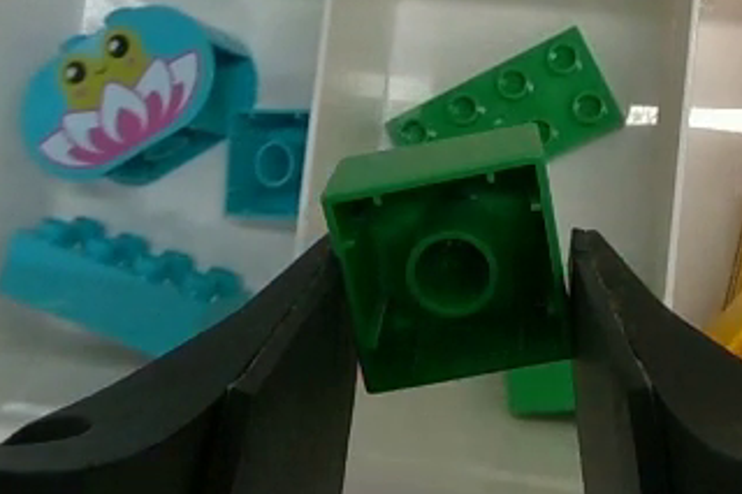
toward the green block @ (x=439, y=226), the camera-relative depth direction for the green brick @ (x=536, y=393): closer
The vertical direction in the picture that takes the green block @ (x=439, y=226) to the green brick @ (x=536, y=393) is down.
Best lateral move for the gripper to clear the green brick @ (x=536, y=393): left.
